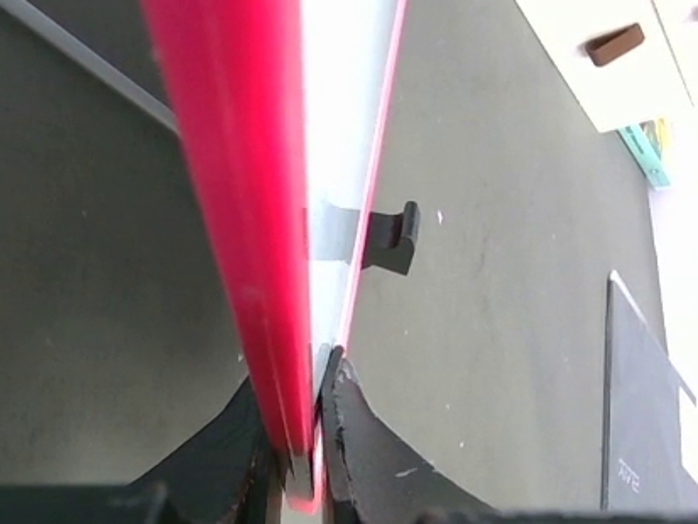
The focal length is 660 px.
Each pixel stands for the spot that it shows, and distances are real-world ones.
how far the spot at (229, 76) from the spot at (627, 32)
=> 52.8 cm
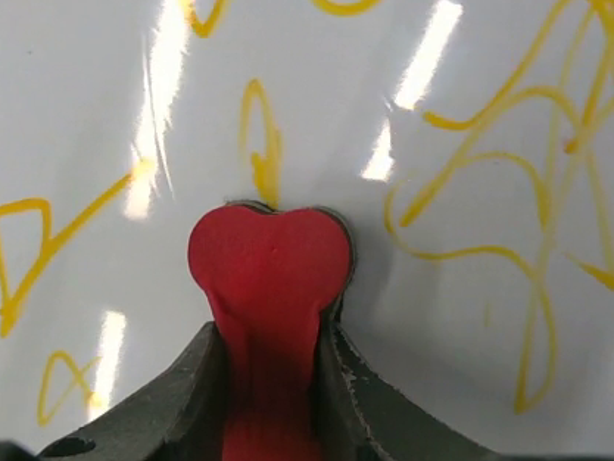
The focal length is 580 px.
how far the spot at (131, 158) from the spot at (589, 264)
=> 12.1 cm
